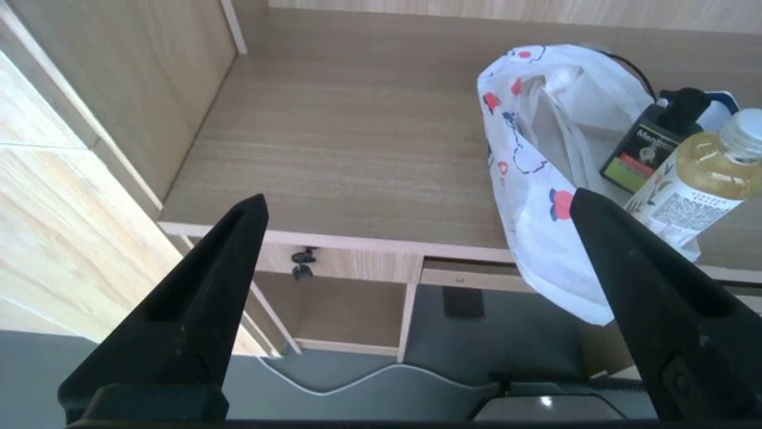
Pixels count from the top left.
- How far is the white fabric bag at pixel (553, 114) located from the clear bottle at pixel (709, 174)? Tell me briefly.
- Looks like 244 mm.
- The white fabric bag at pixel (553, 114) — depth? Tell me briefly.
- Around 540 mm.
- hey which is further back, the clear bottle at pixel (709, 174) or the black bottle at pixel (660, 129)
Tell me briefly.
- Looks like the black bottle.
